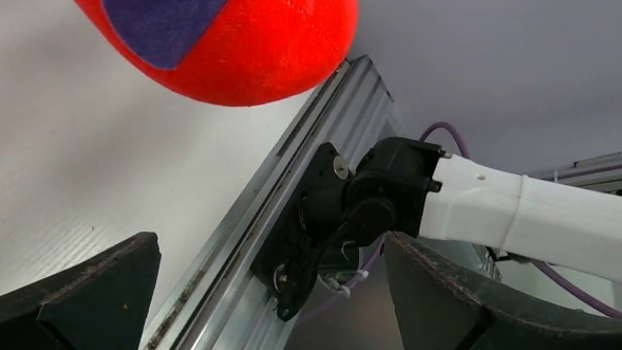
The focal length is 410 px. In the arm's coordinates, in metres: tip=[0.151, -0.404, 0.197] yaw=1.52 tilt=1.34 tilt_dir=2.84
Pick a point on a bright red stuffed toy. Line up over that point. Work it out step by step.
Bright red stuffed toy: at (238, 20)
Where the gripper would land: (74, 285)
Gap right in the image ~ -0.046 m (measured parallel to the ground, though from here the point appears right of the landing spot)
Gap up in the image ~ 0.048 m
Image right, in the arm's axes = (cos(yaw), sin(yaw)) = (cos(1.52), sin(1.52)) = (0.051, 0.999)
Image up, in the arm's axes = (-sin(yaw), cos(yaw)) = (-0.999, 0.051)
Move = gap right * image right + gap up * image up = -0.046 * (0.051, 0.999) + 0.048 * (-0.999, 0.051) = (-0.050, -0.044) m
New position = tip + move = (0.151, -0.404) + (-0.050, -0.044) = (0.101, -0.448) m
Length of the move = sqrt((-0.050)**2 + (-0.044)**2) = 0.067 m
Lined up already (within 0.02 m)? 0.067 >= 0.02, so no
